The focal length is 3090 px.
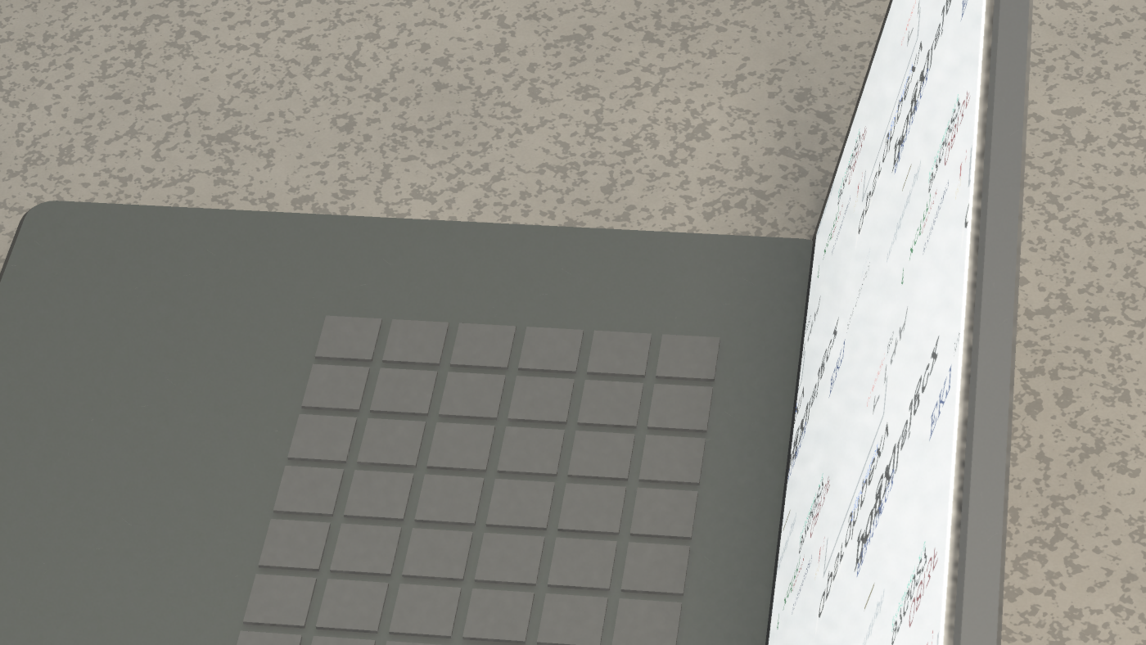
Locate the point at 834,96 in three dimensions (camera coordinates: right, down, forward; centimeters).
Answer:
(7.9, -6.9, 93.8)

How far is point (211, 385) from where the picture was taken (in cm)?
85.0

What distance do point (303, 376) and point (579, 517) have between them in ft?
0.312

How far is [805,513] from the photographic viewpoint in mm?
746

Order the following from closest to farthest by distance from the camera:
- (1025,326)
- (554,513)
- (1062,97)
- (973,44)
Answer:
1. (973,44)
2. (554,513)
3. (1025,326)
4. (1062,97)

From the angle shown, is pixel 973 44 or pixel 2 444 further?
pixel 2 444

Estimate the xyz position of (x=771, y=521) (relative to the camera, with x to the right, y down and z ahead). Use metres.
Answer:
(0.052, 0.052, 0.803)

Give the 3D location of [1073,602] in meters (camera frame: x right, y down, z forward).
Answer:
(0.129, 0.072, 0.793)

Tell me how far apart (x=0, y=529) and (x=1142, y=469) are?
0.998 ft

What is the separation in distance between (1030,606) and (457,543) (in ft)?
0.487

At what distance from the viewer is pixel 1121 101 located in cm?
92.9

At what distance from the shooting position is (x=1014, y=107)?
1.967ft

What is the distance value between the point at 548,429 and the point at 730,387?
0.169ft

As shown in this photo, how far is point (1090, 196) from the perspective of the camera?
90.1 centimetres

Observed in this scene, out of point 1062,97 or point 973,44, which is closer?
point 973,44

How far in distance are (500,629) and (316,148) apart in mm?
210

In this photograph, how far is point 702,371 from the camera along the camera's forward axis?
0.842m

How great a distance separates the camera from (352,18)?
979 millimetres

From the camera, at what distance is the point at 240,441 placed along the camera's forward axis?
32.86 inches

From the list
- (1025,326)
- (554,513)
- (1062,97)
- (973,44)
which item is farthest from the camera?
(1062,97)

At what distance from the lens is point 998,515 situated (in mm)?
526

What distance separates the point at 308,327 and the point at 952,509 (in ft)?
1.173
